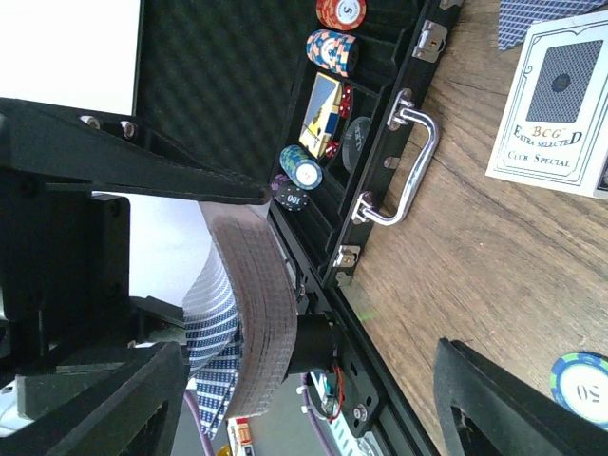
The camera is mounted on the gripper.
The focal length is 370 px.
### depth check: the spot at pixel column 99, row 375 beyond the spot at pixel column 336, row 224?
no

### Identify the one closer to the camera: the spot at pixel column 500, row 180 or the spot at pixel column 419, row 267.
the spot at pixel column 500, row 180

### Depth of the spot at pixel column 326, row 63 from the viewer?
417 millimetres

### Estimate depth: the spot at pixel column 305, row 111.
485 millimetres

